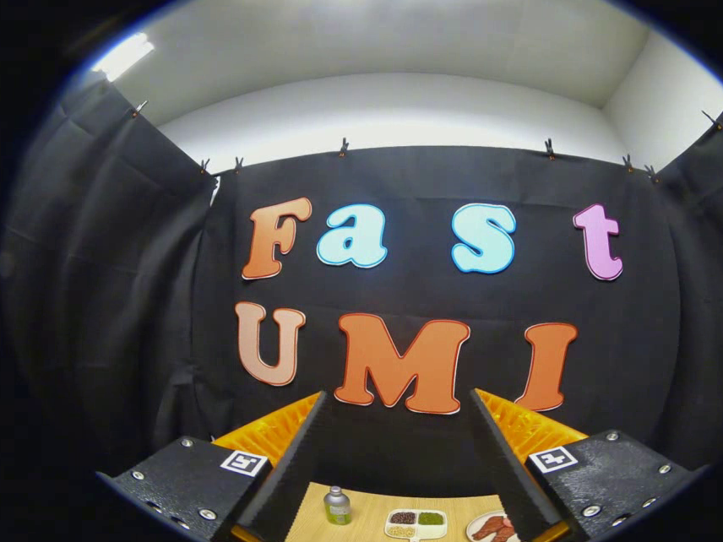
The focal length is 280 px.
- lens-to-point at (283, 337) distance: 84.0 centimeters.
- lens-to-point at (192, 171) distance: 107.4 centimeters.
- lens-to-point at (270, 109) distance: 147.1 centimeters.
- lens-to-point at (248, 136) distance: 141.7 centimeters.
